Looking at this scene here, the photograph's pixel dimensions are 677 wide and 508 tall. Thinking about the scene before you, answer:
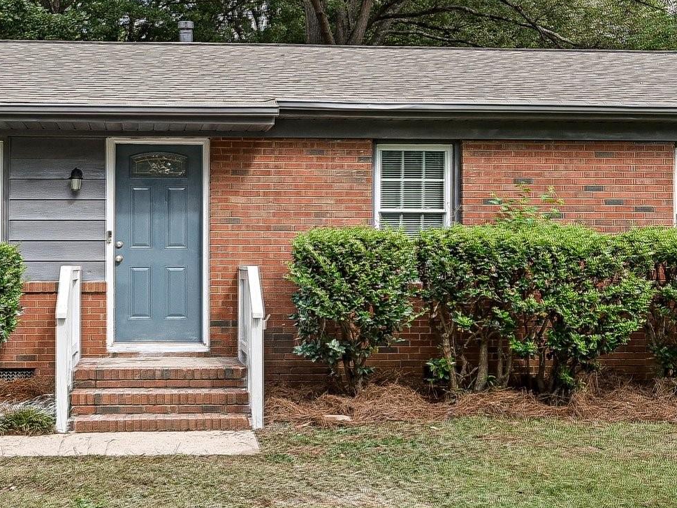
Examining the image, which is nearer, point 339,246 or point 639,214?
point 339,246

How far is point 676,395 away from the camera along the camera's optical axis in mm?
7631

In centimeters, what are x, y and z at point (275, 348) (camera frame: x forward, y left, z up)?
(738, 69, -98)

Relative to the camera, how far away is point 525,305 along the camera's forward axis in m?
6.84

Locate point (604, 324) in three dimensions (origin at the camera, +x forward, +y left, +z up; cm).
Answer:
(706, -239, -65)

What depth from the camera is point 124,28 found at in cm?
1962

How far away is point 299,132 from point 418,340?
2.51 metres

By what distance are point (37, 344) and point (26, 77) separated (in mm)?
3001

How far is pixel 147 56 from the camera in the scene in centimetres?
910

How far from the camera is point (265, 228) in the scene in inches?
296

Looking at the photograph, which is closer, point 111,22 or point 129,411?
point 129,411

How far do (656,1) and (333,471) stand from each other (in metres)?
16.9

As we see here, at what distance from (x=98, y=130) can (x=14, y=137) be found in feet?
3.03

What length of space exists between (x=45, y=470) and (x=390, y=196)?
181 inches

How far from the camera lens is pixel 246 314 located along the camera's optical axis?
6.87 metres

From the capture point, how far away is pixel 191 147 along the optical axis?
7.41 meters

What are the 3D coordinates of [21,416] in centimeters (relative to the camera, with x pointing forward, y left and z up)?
(584, 278, -142)

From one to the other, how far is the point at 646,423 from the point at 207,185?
4.69m

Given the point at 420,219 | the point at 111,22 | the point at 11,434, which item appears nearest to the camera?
the point at 11,434

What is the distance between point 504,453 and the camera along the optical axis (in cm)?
577

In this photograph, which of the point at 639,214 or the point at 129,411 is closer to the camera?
the point at 129,411

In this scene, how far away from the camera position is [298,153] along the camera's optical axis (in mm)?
7612

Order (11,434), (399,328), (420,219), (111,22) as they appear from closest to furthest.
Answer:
1. (11,434)
2. (399,328)
3. (420,219)
4. (111,22)
